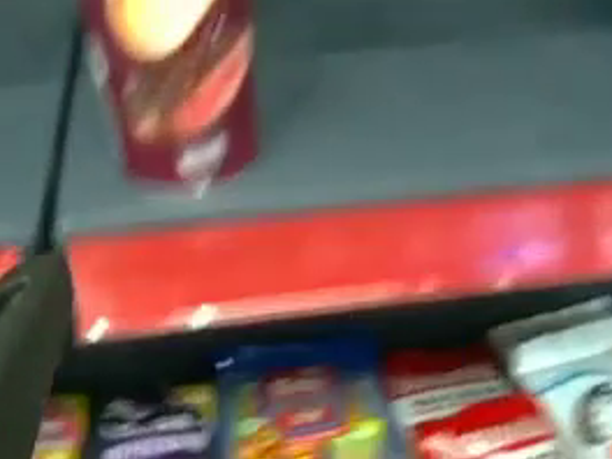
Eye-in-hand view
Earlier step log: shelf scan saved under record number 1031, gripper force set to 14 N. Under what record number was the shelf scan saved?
The shelf scan was saved under record number 1031.

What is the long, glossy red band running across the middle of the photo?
The front edge of a shelf

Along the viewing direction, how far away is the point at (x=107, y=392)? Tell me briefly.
Depth: 732 mm.

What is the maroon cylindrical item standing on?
It is standing on a grey shelf.

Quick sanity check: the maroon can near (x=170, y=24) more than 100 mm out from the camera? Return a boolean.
true

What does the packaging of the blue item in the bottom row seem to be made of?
Flexible plastic

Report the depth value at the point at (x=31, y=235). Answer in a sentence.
It's 300 mm away.

